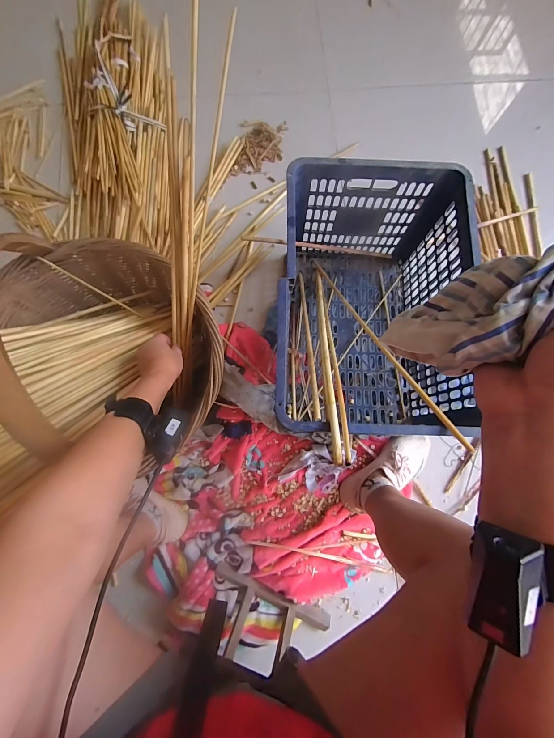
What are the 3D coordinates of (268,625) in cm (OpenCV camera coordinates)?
(-1.9, 55.4, 64.7)

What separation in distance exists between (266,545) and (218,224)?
809 millimetres

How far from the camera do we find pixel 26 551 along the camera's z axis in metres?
0.217

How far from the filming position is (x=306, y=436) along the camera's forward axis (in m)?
0.703

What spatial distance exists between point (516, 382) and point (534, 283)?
0.248 ft

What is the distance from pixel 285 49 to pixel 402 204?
75.1cm

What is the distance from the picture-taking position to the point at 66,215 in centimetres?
83.4

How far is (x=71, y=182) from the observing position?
856 millimetres

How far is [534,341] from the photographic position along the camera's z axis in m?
0.215

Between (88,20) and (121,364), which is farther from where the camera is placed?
(88,20)

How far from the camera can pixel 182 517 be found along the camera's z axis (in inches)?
27.20

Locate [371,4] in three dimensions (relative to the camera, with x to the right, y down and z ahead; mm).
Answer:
(308, -1186, 975)

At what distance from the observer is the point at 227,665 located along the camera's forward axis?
0.425 meters

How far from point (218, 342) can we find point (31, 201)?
0.800 meters

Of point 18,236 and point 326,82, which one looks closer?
point 18,236

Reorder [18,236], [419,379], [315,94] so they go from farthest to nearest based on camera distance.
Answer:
[315,94]
[419,379]
[18,236]

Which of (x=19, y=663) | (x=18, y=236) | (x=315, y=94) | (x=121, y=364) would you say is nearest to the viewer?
(x=19, y=663)

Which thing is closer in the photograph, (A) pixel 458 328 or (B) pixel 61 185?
(A) pixel 458 328

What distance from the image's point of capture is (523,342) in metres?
0.219

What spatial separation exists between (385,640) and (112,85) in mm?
1336

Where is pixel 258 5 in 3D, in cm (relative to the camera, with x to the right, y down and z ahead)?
(-6.0, -116.8, 96.3)

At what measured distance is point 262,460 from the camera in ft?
2.384

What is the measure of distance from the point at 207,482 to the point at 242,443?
4.62 inches
